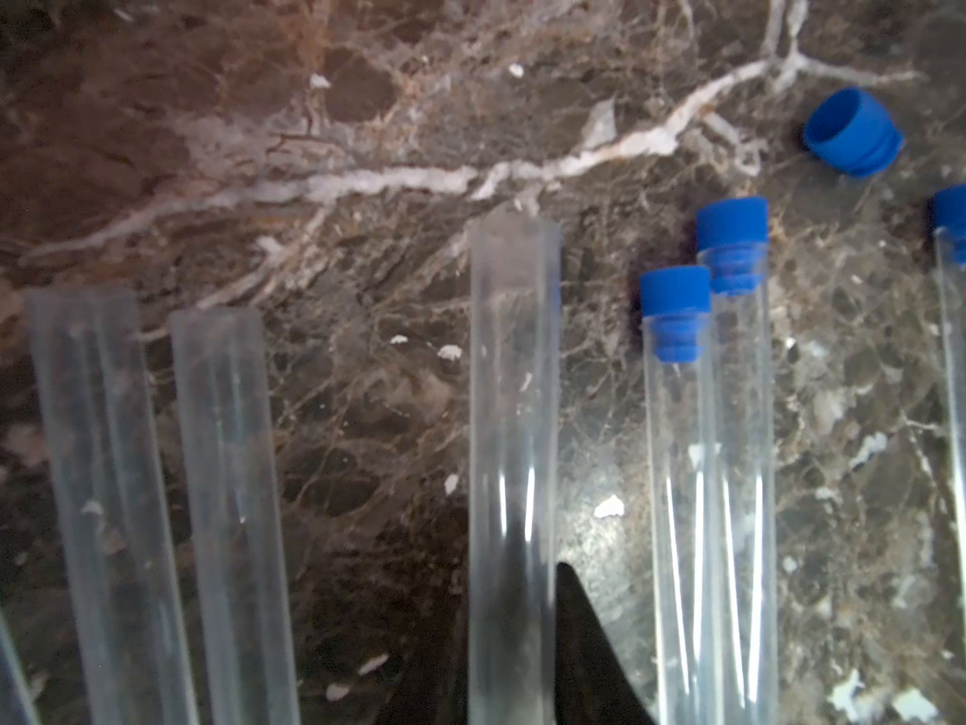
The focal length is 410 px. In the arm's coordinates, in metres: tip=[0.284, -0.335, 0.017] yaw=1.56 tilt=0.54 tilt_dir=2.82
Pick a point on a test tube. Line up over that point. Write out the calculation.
Test tube: pixel (219, 345)
Going straight down, the gripper lands at: (505, 581)
Gap right in the image ≈ -0.063 m
Gap up in the image ≈ 0.051 m
Image right, in the arm's axes = (cos(yaw), sin(yaw)) = (cos(1.56), sin(1.56)) = (0.011, 1.000)
Image up, in the arm's axes = (-sin(yaw), cos(yaw)) = (-1.000, 0.011)
Move = gap right * image right + gap up * image up = -0.063 * (0.011, 1.000) + 0.051 * (-1.000, 0.011) = (-0.052, -0.062) m
Target = tip + move = (0.284, -0.335) + (-0.052, -0.062) = (0.232, -0.397) m
Distance to move = sqrt((-0.052)^2 + (-0.062)^2) = 0.081 m
Already lined up (within 0.02 m)? 0.081 >= 0.02, so no
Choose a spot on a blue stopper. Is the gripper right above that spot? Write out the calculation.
Blue stopper: pixel (855, 139)
Going straight down, the gripper lands at: (505, 581)
Gap right in the image ≈ 0.087 m
Gap up in the image ≈ 0.100 m
Image right, in the arm's axes = (cos(yaw), sin(yaw)) = (cos(1.56), sin(1.56)) = (0.011, 1.000)
Image up, in the arm's axes = (-sin(yaw), cos(yaw)) = (-1.000, 0.011)
Move = gap right * image right + gap up * image up = 0.087 * (0.011, 1.000) + 0.100 * (-1.000, 0.011) = (-0.099, 0.088) m
Target = tip + move = (0.284, -0.335) + (-0.099, 0.088) = (0.185, -0.247) m
Distance to move = sqrt((-0.099)^2 + 0.088^2) = 0.132 m
Lined up (within 0.02 m)? 0.132 >= 0.02, so no
